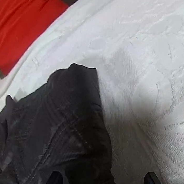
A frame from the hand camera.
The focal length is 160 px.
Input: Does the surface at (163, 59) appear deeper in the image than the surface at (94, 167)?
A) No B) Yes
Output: B) Yes
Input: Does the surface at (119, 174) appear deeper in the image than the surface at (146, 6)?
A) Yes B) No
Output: B) No
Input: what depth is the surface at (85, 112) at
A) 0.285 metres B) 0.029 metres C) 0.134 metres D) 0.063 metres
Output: C) 0.134 metres
